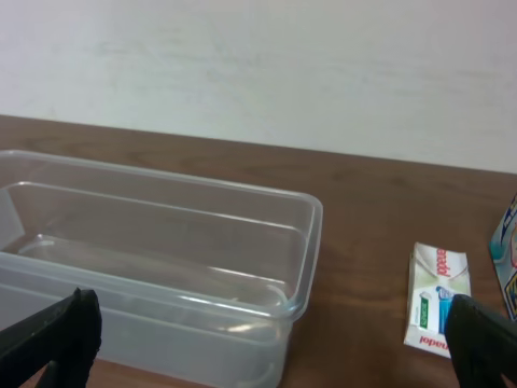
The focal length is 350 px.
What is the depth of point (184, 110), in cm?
63.2
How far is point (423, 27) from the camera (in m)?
0.50
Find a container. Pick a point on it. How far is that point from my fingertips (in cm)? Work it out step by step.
Where the fingertips would meet: at (271, 320), depth ~ 9.5 cm
Container: at (191, 248), depth ~ 34.8 cm
Forward = object depth - fingertip depth = 34.8 - 9.5 = 25.3 cm
Right of the fingertips ~ -8.1 cm
Down from the fingertips ~ 2.1 cm
Straight-line distance = sqrt(forward**2 + right**2 + down**2) = sqrt(25.3**2 + (-8.1)**2 + 2.1**2) = 26.6 cm
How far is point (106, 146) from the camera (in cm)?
59.6
